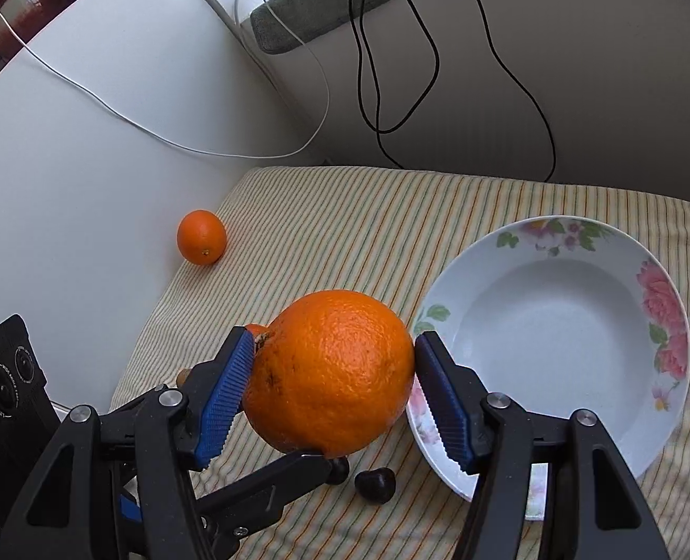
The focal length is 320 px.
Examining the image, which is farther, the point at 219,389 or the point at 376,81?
the point at 376,81

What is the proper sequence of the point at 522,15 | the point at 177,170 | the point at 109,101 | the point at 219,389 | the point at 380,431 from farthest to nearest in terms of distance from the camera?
1. the point at 177,170
2. the point at 109,101
3. the point at 522,15
4. the point at 380,431
5. the point at 219,389

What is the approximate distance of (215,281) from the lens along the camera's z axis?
0.365 metres

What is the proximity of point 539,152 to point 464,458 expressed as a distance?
0.412 meters

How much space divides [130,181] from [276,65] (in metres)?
0.280

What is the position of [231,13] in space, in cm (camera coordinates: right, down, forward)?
(-17.4, -41.1, 35.2)

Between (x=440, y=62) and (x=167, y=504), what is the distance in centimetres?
40.6

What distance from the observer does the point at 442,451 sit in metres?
0.150

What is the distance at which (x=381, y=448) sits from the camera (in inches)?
7.57

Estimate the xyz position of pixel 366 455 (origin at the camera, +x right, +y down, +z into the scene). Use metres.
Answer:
(0.015, 0.117, 0.193)

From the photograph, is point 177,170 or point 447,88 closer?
point 447,88

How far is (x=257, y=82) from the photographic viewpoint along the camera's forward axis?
445 mm

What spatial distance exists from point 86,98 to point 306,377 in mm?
428

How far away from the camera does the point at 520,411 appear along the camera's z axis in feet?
0.232

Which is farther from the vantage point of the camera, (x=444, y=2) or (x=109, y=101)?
(x=109, y=101)

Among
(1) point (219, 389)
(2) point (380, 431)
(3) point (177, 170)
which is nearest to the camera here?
(1) point (219, 389)

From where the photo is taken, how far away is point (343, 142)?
508 mm

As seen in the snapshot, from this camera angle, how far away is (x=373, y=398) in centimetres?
9.8

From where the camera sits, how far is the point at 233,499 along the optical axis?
8.0cm

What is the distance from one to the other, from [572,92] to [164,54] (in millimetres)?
520

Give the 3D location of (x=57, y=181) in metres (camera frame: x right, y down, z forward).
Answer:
(-0.347, -0.111, 0.261)

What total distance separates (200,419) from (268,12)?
0.478 m

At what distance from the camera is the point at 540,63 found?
235mm
